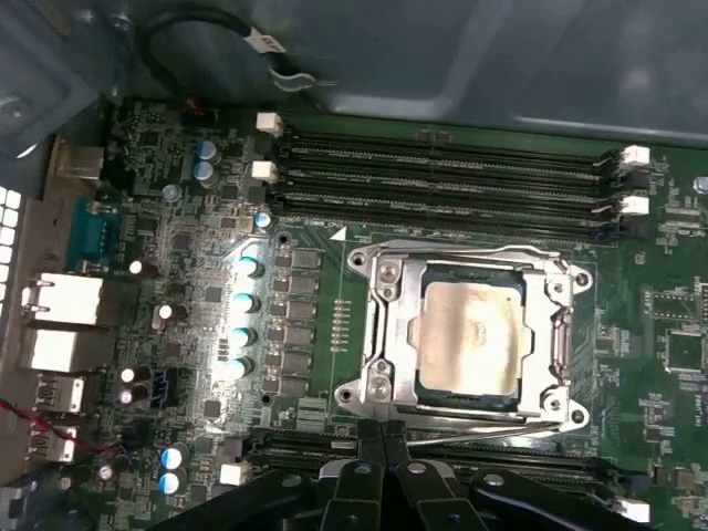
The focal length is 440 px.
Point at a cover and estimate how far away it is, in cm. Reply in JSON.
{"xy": [387, 322], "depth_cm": 17.6}
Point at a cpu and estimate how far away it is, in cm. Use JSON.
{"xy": [470, 335], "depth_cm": 17.3}
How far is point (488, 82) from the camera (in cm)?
16.1
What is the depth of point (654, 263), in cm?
18.5
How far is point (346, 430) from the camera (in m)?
0.175
